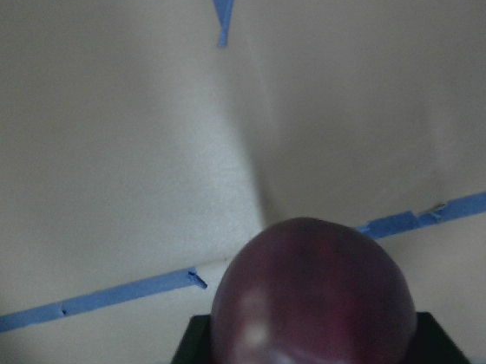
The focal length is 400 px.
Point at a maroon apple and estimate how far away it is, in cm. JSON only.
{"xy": [313, 308], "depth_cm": 12.2}
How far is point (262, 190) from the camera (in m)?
0.189
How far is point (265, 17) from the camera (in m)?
0.166
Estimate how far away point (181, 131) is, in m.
0.183
